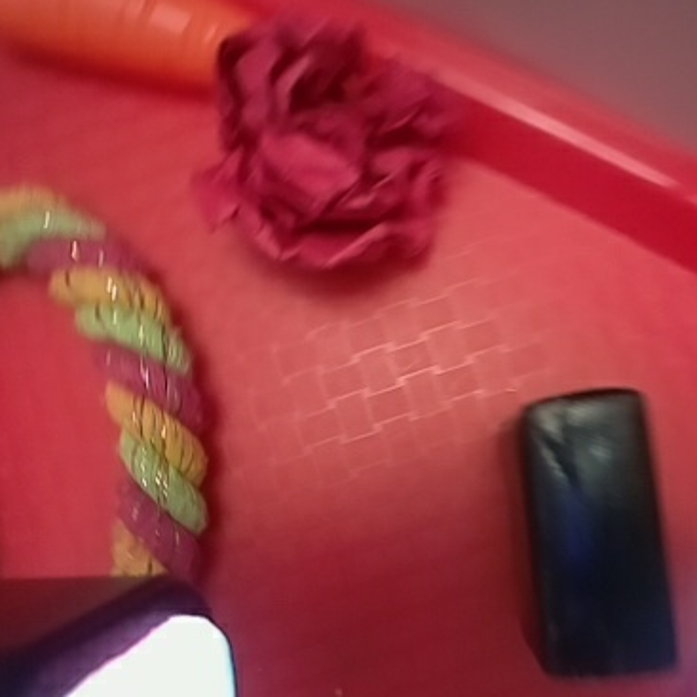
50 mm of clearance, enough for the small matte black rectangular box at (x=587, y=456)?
yes

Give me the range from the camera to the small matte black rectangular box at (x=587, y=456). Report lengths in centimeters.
10 cm, roughly.

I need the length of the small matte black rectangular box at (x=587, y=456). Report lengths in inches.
It's about 2 in long.

